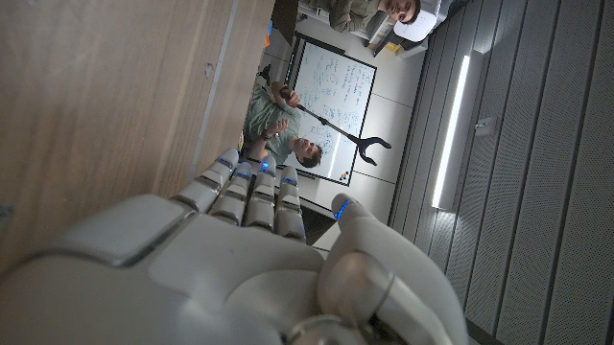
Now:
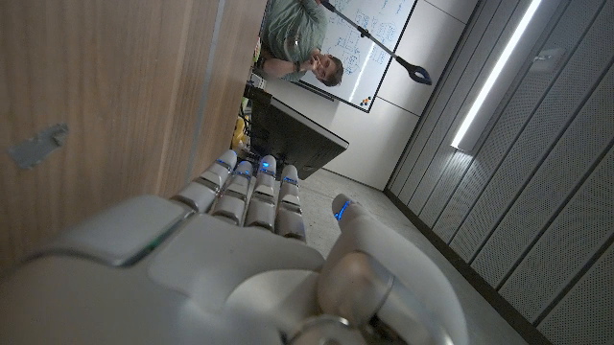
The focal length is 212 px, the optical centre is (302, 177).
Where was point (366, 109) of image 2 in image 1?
[346, 183]
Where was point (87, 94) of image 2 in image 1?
[53, 170]
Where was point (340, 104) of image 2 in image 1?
[320, 182]
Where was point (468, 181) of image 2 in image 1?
[460, 238]
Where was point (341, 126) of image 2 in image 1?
[325, 200]
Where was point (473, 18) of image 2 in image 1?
[417, 103]
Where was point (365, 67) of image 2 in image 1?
[337, 147]
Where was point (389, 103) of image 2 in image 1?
[366, 175]
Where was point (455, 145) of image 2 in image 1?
[435, 205]
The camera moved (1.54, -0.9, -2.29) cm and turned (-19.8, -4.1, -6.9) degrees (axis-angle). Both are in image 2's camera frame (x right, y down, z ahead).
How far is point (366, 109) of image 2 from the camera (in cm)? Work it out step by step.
Same point in image 1: (346, 183)
Lens distortion: small
With the camera's turn undone = (346, 183) rotated by (19.8, 4.1, 6.9) degrees = (368, 114)
Disparity in y = 114 - 109 = 5 px, too small to triangulate
Estimated depth ~ 208.0 cm
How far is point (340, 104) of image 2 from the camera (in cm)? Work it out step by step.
Same point in image 1: (320, 182)
Lens distortion: small
With the camera's turn undone = (320, 182) rotated by (19.8, 4.1, 6.9) degrees = (341, 109)
Disparity in y = 109 - 104 = 5 px, too small to triangulate
Estimated depth ~ 218.2 cm
